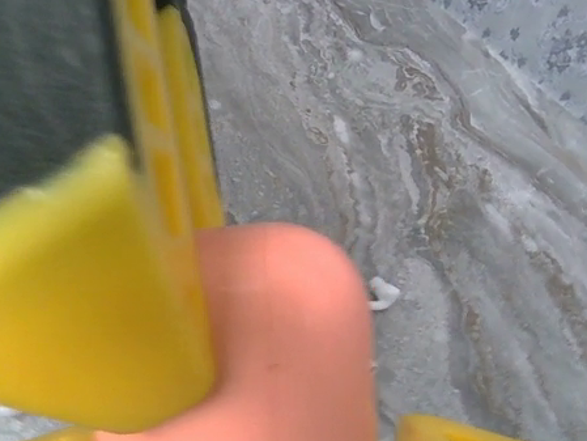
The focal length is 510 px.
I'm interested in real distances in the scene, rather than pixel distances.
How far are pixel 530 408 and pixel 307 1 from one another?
45.0cm

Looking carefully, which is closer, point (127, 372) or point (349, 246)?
point (127, 372)

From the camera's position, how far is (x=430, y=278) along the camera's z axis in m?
0.40

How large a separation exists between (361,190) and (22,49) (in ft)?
1.31

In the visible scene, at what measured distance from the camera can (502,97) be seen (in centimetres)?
55.9

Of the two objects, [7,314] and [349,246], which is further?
[349,246]

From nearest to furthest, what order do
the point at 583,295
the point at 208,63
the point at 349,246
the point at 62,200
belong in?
the point at 62,200 < the point at 349,246 < the point at 583,295 < the point at 208,63

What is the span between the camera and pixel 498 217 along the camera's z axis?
1.495 feet

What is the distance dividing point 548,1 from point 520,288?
1.092ft

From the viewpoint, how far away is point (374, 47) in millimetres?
553

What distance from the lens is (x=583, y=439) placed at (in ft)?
1.17

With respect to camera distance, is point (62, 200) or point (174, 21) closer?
point (62, 200)

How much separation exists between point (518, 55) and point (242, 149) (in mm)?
375

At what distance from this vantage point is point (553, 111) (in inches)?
22.38

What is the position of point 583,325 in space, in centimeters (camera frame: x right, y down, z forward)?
(22.6, 8.2, 41.3)

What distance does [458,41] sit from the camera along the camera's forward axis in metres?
0.60

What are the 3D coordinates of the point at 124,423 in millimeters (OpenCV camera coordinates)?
(-22, 27, 64)

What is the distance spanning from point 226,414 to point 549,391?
36.9cm

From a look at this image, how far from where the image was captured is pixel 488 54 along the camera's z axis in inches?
23.63

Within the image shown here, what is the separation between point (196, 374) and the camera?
64 millimetres

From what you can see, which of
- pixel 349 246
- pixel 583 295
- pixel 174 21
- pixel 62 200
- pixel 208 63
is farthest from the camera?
pixel 208 63

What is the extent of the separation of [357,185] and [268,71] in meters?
0.14

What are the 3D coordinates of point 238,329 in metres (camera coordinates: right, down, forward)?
(-0.008, 0.015, 0.071)
